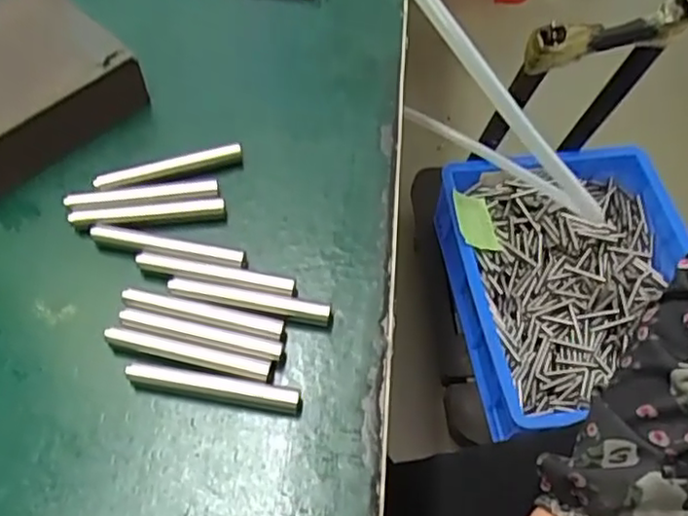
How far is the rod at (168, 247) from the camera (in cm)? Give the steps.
Endpoints: (89, 233), (246, 261)
True size ≈ 5.8 cm
Size in the image = √((246 − 89)² + (261 − 233)²) = 159 px
Focal length ≈ 660 px
Distance from the camera = focal length × true size ÷ size in the image = 660 × 5.8 ÷ 159 = 24.1 cm
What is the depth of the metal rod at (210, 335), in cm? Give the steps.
Endpoints: (119, 315), (283, 354)
True size ≈ 5.7 cm
Size in the image = √((283 − 119)² + (354 − 315)²) = 169 px
Distance from the camera = focal length × true size ÷ size in the image = 660 × 5.7 ÷ 169 = 22.3 cm
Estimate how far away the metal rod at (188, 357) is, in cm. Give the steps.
Endpoints: (104, 336), (271, 373)
True size ≈ 5.7 cm
Size in the image = √((271 − 104)² + (373 − 336)²) = 171 px
Distance from the camera = focal length × true size ÷ size in the image = 660 × 5.7 ÷ 171 = 22.0 cm
